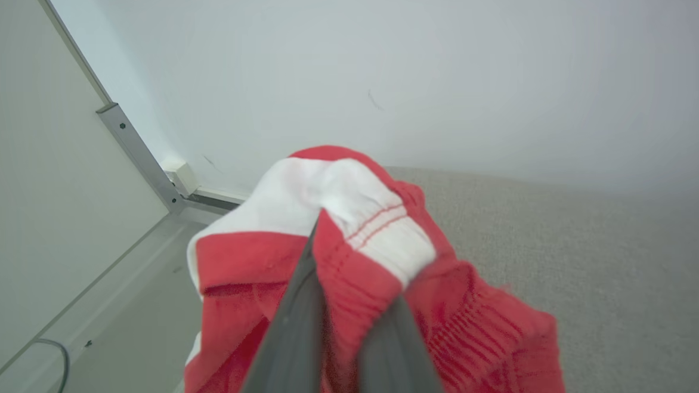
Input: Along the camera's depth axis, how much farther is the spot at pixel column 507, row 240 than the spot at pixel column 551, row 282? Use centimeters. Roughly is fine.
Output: Roughly 4 cm farther from the camera.
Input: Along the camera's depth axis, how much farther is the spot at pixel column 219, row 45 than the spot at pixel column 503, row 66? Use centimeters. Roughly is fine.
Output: Roughly 14 cm farther from the camera.
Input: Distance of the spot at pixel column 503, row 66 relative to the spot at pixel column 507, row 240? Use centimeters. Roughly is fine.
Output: I get 24 cm.
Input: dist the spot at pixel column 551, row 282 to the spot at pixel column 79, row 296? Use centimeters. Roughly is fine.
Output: 85 cm
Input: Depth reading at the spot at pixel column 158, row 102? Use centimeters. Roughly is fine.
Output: Around 65 cm.
